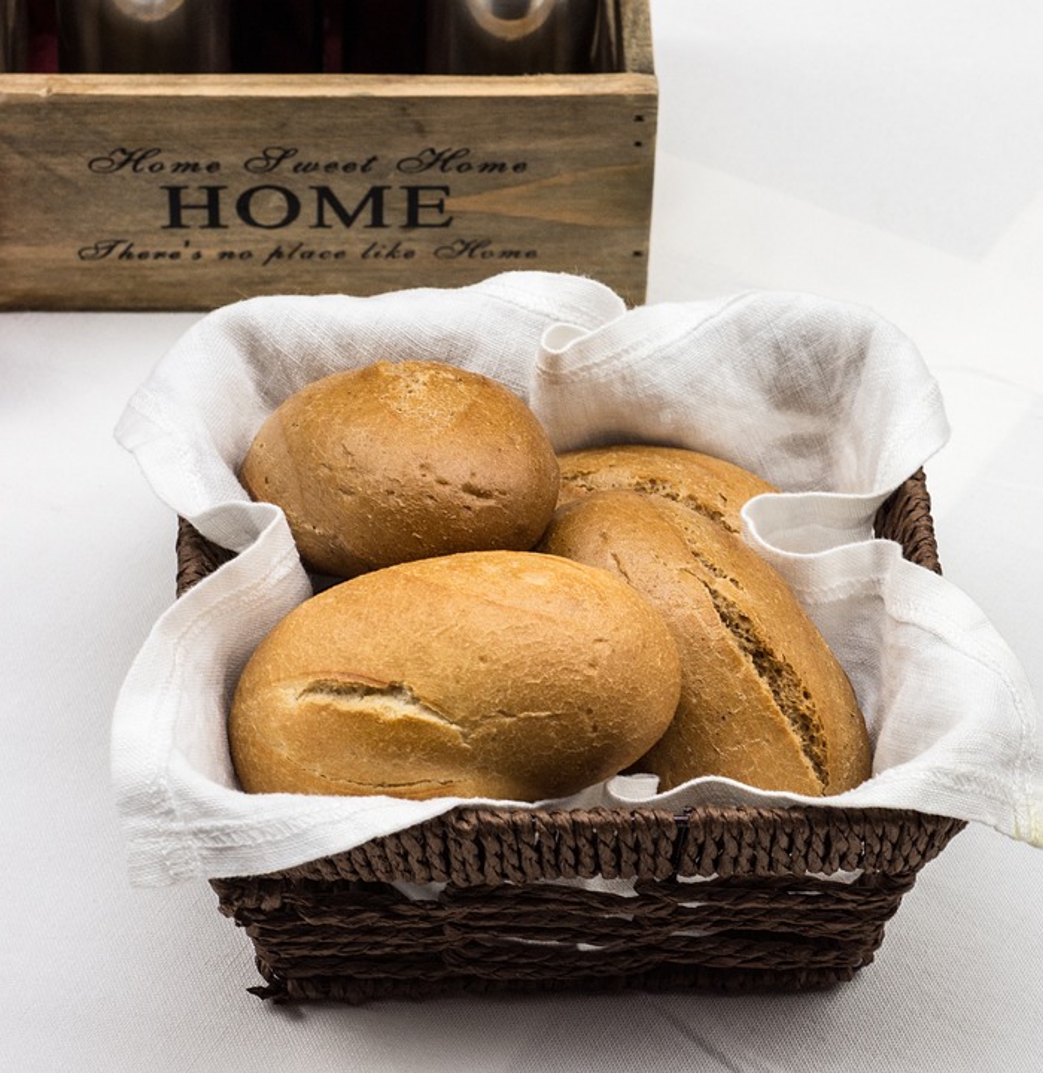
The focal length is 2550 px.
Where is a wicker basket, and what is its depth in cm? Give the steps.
Location: (589, 932)
Opposite edges: (225, 914), (946, 842)
Size in the image = sqrt((946 - 225)^2 + (914 - 842)^2) = 725 px
Actual size ≈ 18.1 cm
Depth = focal length * actual size / size in the image = 2550 * 18.1 / 725 = 63.7 cm
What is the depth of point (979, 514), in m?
0.858
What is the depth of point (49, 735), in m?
0.754
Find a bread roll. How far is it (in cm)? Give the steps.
Location: (458, 681)
Opposite edges: (234, 708), (677, 654)
Size in the image = sqrt((677 - 234)^2 + (708 - 654)^2) = 446 px
Actual size ≈ 11.0 cm
Depth = focal length * actual size / size in the image = 2550 * 11.0 / 446 = 62.9 cm
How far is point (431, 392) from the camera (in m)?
0.701
